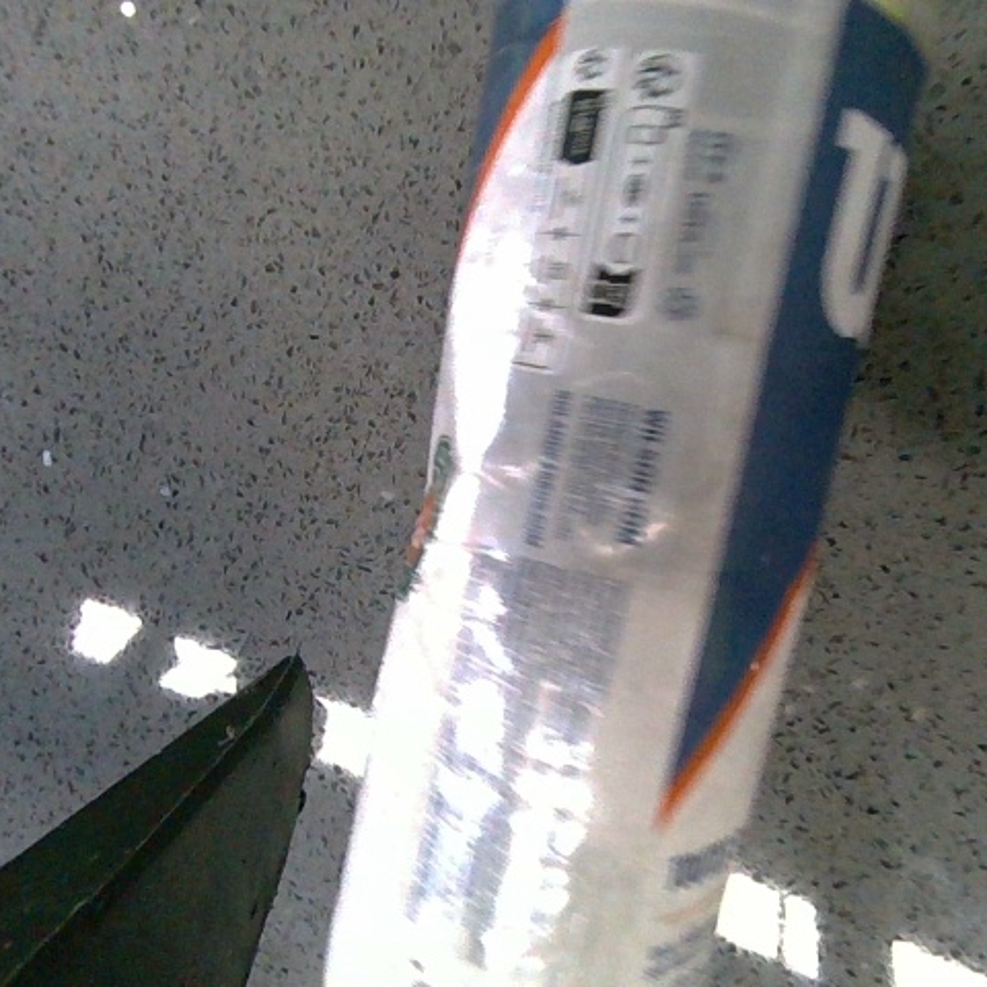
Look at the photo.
Up-down offset from the TCP line to the can @ (632,473), per the wrist camera? I need it in millimetres. Answer in JSON. Count up as positive.
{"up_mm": 22}

How much further along its pointing direction must the tool tip go to reach the level of the can @ (632,473)? I need it in millimetres. Answer in JSON.
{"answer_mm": 14}

